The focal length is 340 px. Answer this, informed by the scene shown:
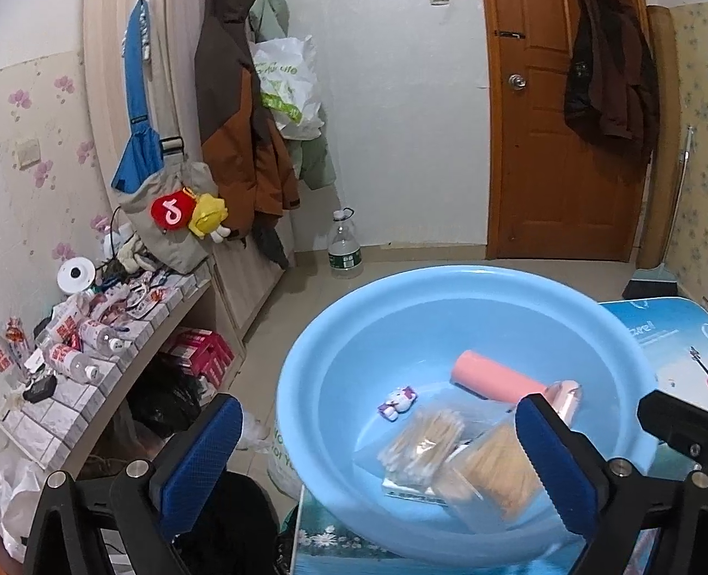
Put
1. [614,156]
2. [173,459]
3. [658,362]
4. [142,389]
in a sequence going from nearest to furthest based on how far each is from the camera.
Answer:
[173,459] < [658,362] < [142,389] < [614,156]

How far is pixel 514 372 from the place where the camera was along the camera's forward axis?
0.864ft

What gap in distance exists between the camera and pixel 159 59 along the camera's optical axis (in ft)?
2.145

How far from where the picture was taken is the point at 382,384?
11.25 inches

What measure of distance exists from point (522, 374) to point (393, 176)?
1.377m

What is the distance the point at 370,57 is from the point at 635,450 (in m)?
1.549

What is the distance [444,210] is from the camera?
1.550 metres

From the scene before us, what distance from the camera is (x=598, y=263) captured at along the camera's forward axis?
1.471m

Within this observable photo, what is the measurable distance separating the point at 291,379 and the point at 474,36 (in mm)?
1542

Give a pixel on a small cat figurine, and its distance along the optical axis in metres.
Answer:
[398, 402], 0.271 metres

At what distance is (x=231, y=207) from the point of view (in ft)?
3.040

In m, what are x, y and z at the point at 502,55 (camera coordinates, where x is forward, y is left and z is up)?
(1.100, -0.620, 1.021)

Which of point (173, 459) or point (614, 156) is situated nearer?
point (173, 459)

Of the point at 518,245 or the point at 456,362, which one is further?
the point at 518,245

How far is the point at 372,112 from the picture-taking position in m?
1.353

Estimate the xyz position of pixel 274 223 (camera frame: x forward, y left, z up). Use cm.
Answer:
(108.1, 26.6, 21.2)

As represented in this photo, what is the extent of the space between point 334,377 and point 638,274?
1.607 m

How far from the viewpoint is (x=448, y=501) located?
182 millimetres
